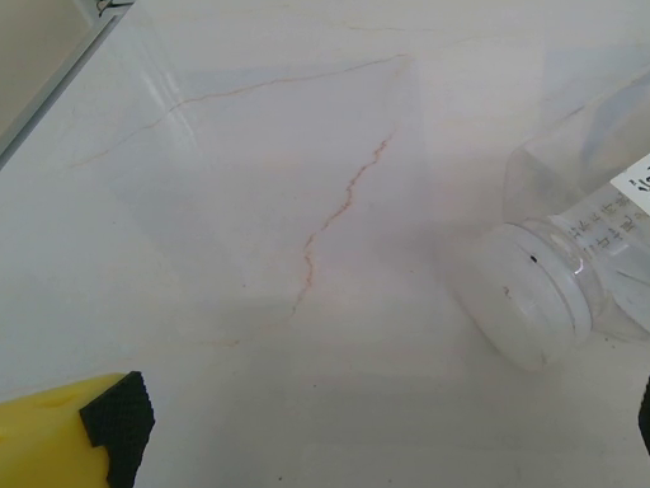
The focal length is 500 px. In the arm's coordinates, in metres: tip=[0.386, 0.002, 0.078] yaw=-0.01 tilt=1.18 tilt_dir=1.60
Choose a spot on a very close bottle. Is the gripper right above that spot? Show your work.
Very close bottle: pixel (643, 217)
Where the gripper would land: (416, 484)
Error right in the image ≈ 0.067 m
Error up in the image ≈ 0.050 m
Image right, in the arm's axes = (cos(yaw), sin(yaw)) = (cos(-0.01), sin(-0.01)) = (1.000, -0.010)
Image up, in the arm's axes = (-sin(yaw), cos(yaw)) = (0.010, 1.000)
Move = error right · image right + error up · image up = 0.067 · (1.000, -0.010) + 0.050 · (0.010, 1.000) = (0.068, 0.049) m
New position = tip + move = (0.386, 0.002) + (0.068, 0.049) = (0.454, 0.051) m
Distance to move = √(0.068² + 0.049²) = 0.084 m
Lined up (within 0.02 m)? 0.084 ≥ 0.02, so no
